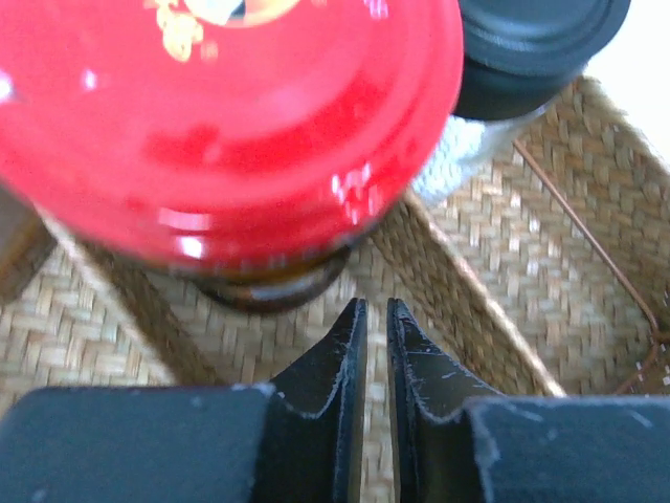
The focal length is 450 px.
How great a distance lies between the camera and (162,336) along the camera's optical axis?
14.4 centimetres

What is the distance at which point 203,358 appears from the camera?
17.7 centimetres

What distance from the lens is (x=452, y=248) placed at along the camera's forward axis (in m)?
0.136

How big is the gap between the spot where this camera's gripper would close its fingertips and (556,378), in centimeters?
10.4

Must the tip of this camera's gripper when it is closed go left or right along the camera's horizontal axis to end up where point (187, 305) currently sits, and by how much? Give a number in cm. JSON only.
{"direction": "left", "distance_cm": 7.1}

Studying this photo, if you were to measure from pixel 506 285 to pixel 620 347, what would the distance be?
63mm

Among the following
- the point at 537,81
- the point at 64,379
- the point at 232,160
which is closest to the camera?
the point at 232,160

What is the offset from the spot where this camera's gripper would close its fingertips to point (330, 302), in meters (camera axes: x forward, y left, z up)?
(0.041, 0.015, -0.002)

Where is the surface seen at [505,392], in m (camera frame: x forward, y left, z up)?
(0.073, -0.029, -0.024)

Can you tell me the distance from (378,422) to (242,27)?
157mm

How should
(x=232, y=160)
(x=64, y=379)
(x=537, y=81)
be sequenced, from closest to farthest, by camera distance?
(x=232, y=160)
(x=537, y=81)
(x=64, y=379)

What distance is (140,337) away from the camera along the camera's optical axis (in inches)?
4.81

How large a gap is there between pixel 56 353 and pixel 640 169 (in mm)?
228

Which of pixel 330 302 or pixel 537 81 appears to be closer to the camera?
pixel 537 81

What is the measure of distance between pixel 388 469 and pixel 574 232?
13.6 cm

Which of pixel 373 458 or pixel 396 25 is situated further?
pixel 373 458

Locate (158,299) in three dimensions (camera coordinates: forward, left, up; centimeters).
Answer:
(17.4, 6.5, -1.8)

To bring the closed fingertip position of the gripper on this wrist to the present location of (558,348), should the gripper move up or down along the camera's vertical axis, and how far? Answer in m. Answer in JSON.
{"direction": "down", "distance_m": 0.025}

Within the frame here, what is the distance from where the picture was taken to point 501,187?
8.16 inches

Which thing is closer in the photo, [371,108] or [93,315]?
[371,108]

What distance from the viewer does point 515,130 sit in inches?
4.89

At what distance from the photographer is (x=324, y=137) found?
65 mm

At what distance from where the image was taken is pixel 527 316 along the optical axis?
7.76 inches

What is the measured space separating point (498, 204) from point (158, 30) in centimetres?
17.4

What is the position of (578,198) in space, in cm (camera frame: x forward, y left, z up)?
(19.8, -11.2, 2.4)

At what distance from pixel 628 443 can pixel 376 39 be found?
6.1 centimetres

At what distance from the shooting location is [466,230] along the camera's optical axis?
0.202 metres
